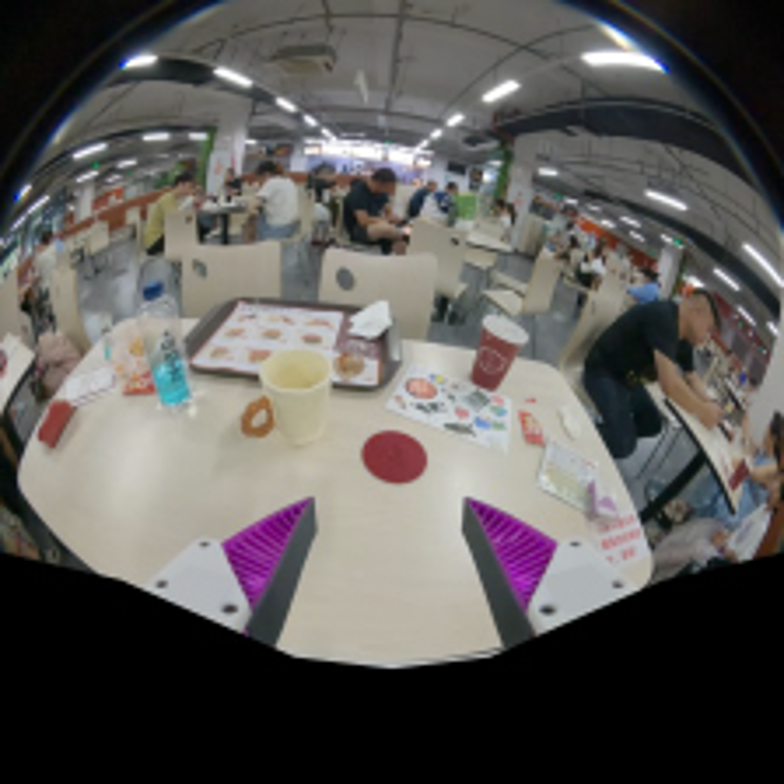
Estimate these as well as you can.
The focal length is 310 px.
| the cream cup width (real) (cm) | 7.1 |
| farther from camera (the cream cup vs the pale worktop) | cream cup |
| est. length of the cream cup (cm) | 12.0 |
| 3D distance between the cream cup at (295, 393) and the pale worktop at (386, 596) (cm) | 24.3 |
